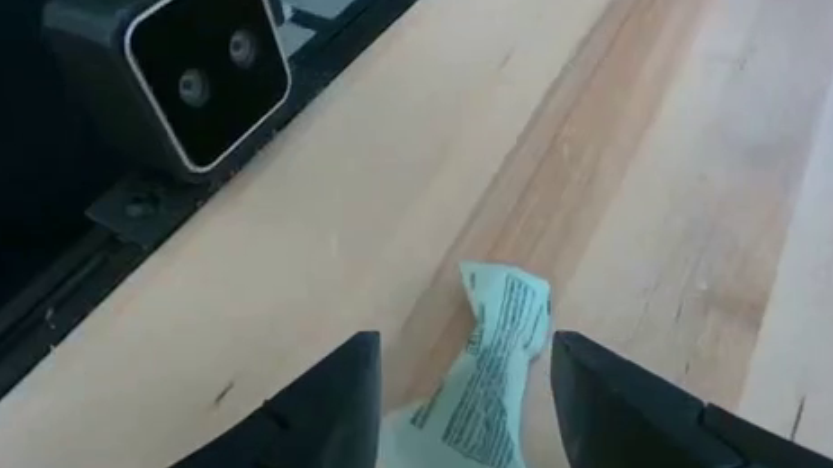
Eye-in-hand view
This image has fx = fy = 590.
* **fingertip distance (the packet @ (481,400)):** 1.0 cm
